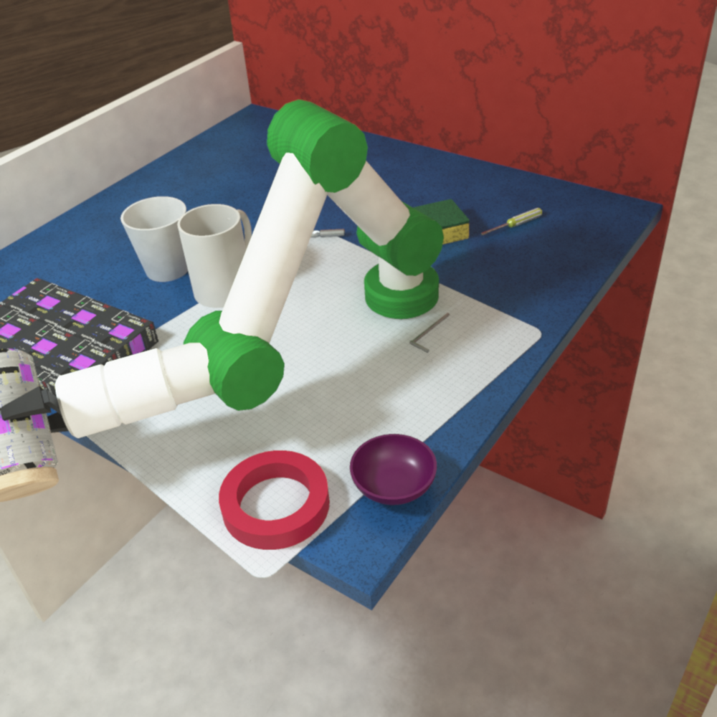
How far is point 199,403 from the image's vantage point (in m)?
0.98

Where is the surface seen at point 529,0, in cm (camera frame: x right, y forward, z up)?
(25.2, 119.8, 52.8)

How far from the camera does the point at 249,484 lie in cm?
86.8

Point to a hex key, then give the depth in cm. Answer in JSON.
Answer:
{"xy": [426, 332], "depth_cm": 105.1}

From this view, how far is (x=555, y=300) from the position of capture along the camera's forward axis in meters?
1.09

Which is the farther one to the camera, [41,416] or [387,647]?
[387,647]

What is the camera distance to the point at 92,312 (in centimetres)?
107.6

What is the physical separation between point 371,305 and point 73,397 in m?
0.42

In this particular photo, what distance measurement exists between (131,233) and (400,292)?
1.259 ft

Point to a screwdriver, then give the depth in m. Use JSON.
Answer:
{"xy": [518, 220], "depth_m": 1.232}

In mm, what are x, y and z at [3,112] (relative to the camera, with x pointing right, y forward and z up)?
(-1420, 3251, 982)

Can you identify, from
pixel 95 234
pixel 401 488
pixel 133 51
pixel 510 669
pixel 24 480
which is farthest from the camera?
pixel 133 51

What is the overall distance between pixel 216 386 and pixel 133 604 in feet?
3.33

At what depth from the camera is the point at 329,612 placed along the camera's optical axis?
162.8 centimetres

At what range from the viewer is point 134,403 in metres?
0.82

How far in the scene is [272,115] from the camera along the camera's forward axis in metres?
1.60

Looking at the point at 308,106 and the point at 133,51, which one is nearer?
the point at 308,106

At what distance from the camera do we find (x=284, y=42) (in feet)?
4.95

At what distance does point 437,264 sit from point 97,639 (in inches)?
40.76
